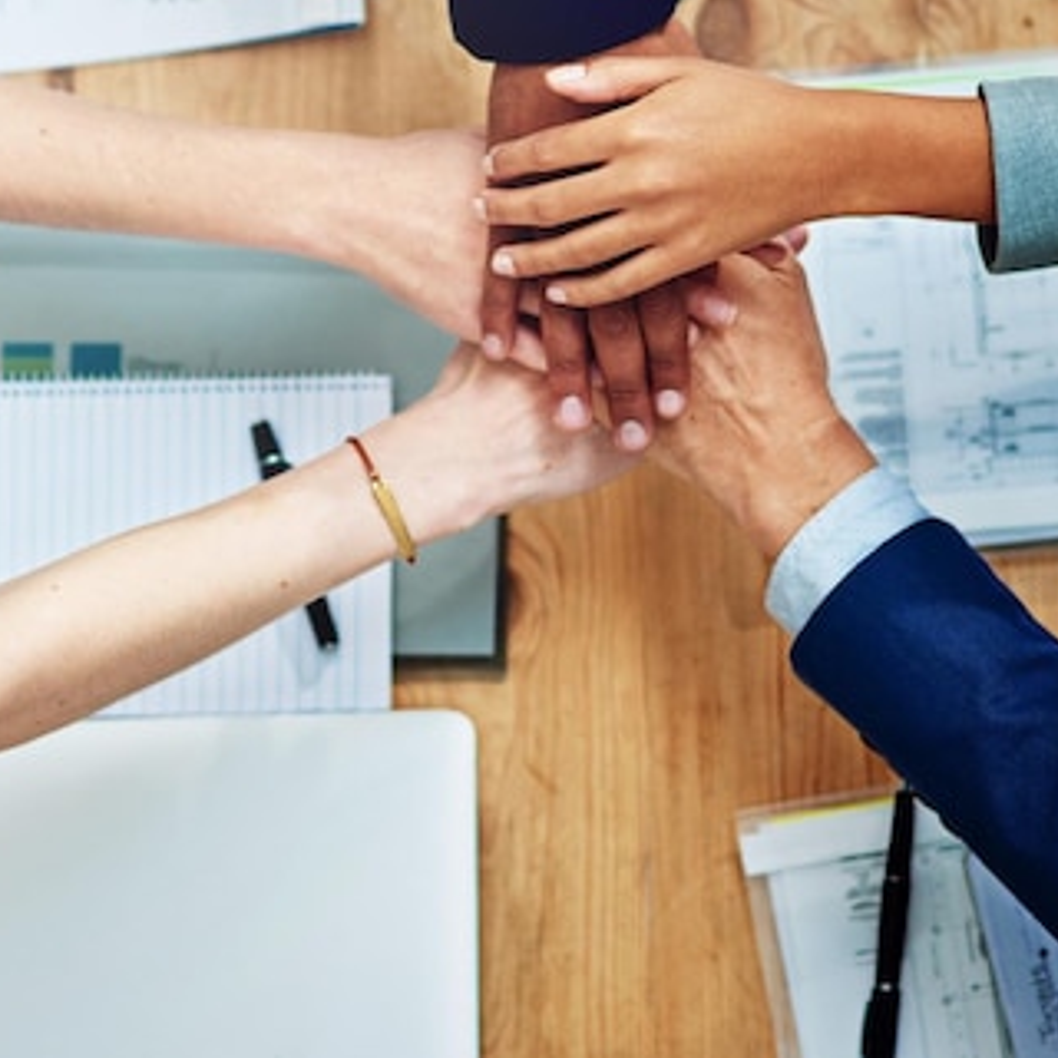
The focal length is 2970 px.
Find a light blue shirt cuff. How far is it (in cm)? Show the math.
Pixel: (838, 543)
Edges: (772, 613), (900, 481)
Apparent size = √((900 − 772)² + (613 − 481)²) = 184 px
True size ≈ 6.5 cm
Depth = focal length × true size ÷ apparent size = 2970 × 6.5 ÷ 184 = 104.9 cm
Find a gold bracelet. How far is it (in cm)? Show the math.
Pixel: (385, 504)
Edges: (352, 438), (414, 563)
Apparent size = √((414 − 352)² + (563 − 438)²) = 140 px
True size ≈ 5.1 cm
Depth = focal length × true size ÷ apparent size = 2970 × 5.1 ÷ 140 = 108.2 cm
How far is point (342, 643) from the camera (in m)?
1.13
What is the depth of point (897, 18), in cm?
116.9
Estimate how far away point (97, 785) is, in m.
1.11
